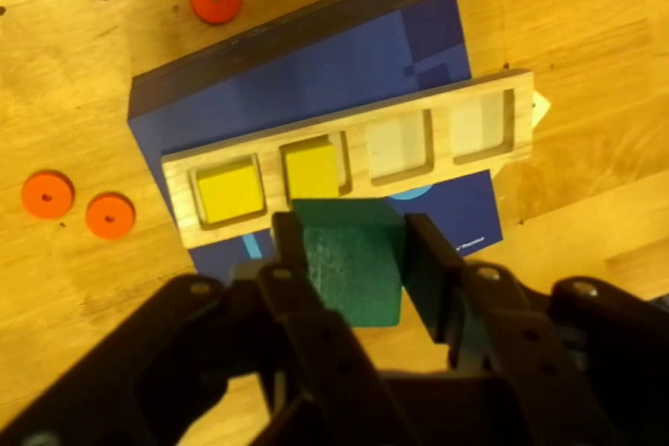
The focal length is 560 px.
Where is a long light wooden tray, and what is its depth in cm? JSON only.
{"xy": [508, 87], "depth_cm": 31.4}
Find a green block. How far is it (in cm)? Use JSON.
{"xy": [353, 236], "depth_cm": 16.3}
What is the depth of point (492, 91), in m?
0.31
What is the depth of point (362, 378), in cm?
8.6
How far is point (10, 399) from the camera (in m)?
0.48
